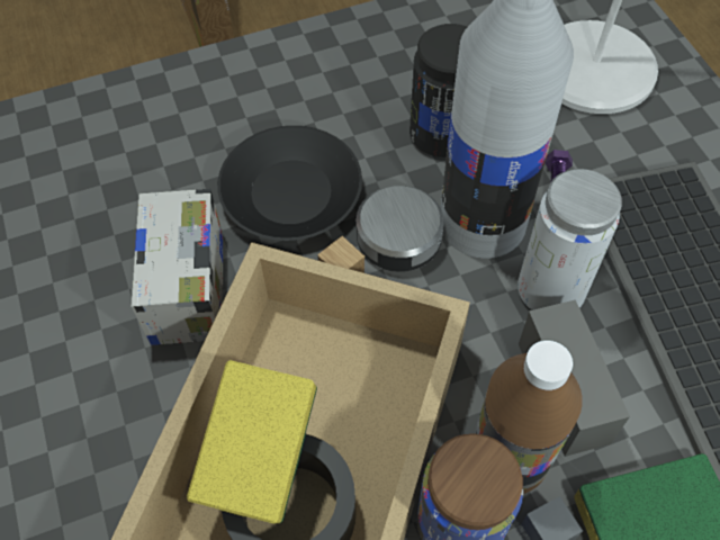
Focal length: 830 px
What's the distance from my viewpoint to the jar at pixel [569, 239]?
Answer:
672 millimeters
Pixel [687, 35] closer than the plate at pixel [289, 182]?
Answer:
no
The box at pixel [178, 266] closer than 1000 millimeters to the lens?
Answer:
yes
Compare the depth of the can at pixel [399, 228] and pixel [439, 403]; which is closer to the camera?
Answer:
pixel [439, 403]
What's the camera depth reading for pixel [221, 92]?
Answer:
940 millimeters
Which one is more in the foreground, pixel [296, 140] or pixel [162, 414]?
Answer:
pixel [162, 414]
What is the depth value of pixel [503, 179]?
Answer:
713 millimeters
